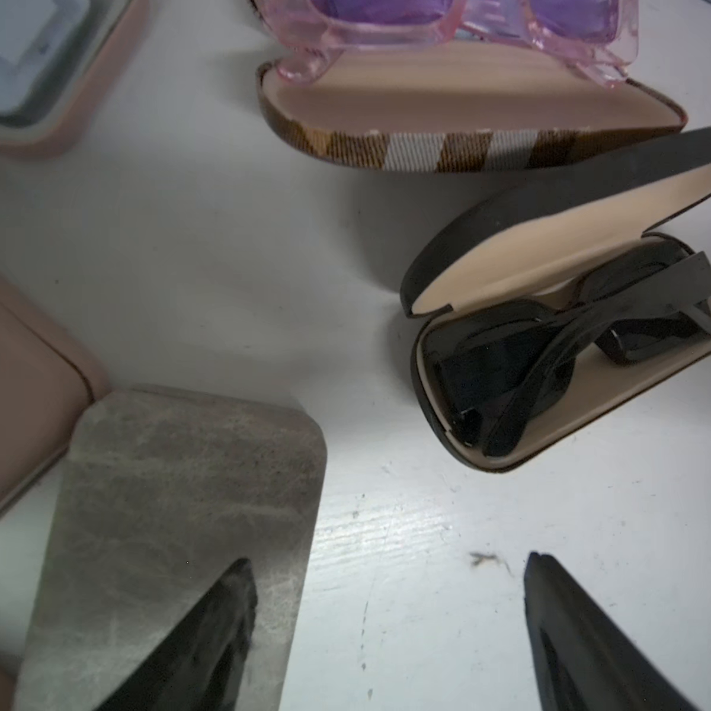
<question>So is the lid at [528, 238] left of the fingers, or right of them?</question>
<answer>right</answer>
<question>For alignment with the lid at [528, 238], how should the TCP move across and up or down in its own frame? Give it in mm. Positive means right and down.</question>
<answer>40, -62</answer>
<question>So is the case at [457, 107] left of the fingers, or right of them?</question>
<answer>right</answer>
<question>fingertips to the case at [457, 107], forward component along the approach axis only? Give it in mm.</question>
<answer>81</answer>
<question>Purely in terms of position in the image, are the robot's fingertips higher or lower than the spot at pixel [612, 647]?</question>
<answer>higher</answer>
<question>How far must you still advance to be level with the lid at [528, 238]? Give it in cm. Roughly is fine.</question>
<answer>6</answer>
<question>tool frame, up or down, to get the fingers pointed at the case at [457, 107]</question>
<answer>up</answer>
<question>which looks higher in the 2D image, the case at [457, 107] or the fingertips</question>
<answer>the case at [457, 107]</answer>
